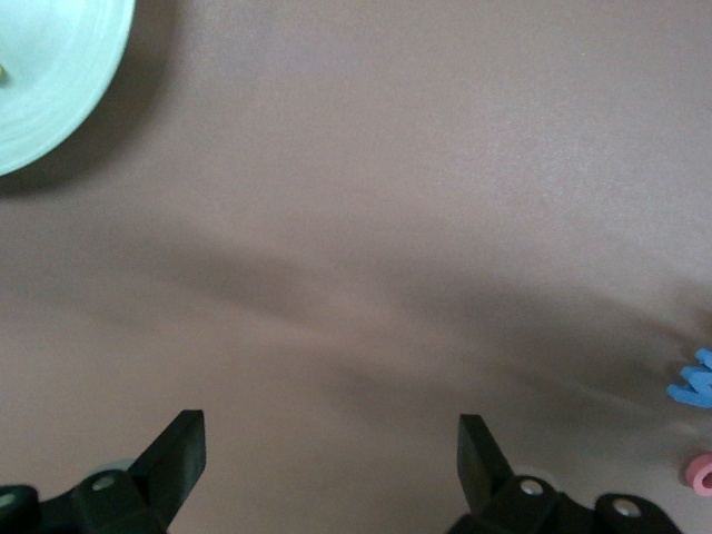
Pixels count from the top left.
| farther from camera (the blue letter at pixel (694, 379) vs the spot at pixel (171, 71)) | blue letter at pixel (694, 379) |
| the spot at pixel (371, 238) depth value (centimetres) | 23.2 |
| distance camera to the spot at pixel (120, 41) (centimetres) | 16.6 |
| farther target (the spot at pixel (387, 501), the spot at pixel (167, 475)) | spot at pixel (387, 501) |
| viewer distance to the spot at pixel (70, 467) (centimetres) | 26.2 |
| depth at the spot at pixel (609, 417) (centimetres) | 29.0 |
| direct distance the blue letter at pixel (694, 379)–the spot at pixel (70, 467) (centimetres) | 39.8 |
| distance between the spot at pixel (387, 501) and the spot at pixel (171, 71) (centimetres) | 28.8 |
